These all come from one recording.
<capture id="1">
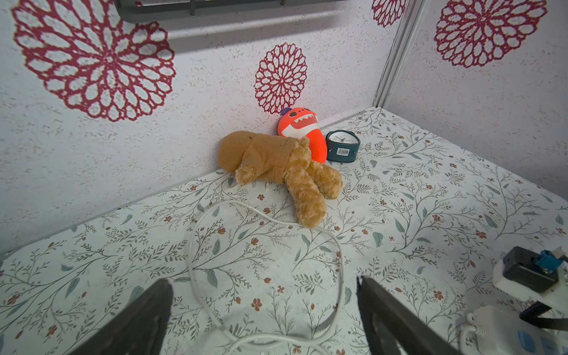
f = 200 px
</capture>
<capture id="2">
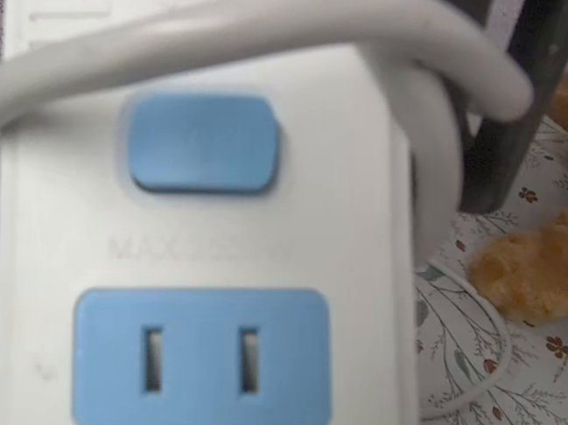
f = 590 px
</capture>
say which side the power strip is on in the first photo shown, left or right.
Right
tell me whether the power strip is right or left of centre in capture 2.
Left
